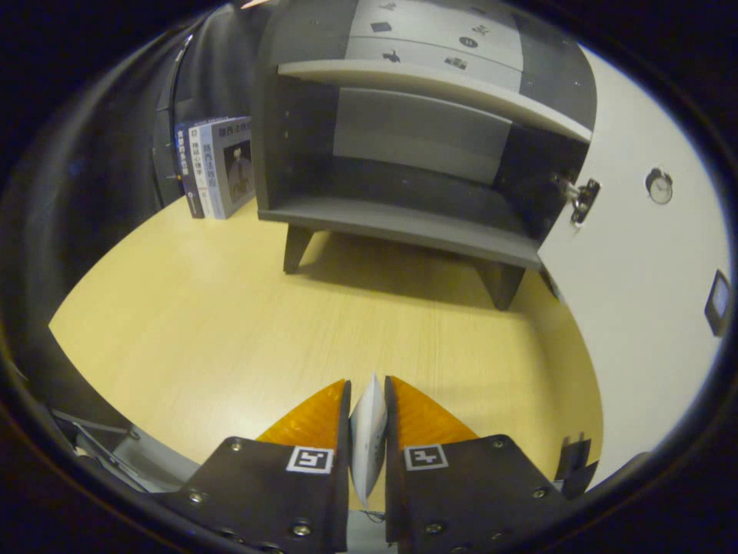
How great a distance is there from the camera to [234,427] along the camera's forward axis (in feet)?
0.61

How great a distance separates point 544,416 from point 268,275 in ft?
1.46

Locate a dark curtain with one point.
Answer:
(101, 176)

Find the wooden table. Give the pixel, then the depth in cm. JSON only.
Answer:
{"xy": [217, 338], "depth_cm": 26.7}

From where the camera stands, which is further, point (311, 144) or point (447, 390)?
point (311, 144)

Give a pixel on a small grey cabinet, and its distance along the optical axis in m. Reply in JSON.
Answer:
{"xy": [409, 154], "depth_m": 0.472}

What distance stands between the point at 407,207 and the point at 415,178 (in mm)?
144

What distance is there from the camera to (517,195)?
0.36m

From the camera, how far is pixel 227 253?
391 mm

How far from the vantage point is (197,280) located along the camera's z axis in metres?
0.34

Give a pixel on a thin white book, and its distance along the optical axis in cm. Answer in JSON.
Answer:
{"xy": [369, 438], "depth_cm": 8.3}

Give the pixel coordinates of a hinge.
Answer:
[582,198]

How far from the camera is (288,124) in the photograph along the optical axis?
244 millimetres

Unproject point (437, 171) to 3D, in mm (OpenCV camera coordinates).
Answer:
(144, -257, 481)

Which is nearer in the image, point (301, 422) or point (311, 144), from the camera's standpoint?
point (301, 422)

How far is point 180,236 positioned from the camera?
0.43 m

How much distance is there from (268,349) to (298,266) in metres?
0.16

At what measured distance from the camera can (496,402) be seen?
22.7 centimetres

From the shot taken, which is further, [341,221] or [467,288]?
[467,288]

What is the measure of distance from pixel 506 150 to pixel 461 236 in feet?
1.09

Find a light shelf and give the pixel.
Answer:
[440,88]

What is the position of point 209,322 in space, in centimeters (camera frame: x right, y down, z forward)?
(-21.2, 6.8, 28.3)

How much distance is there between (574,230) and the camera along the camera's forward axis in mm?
187
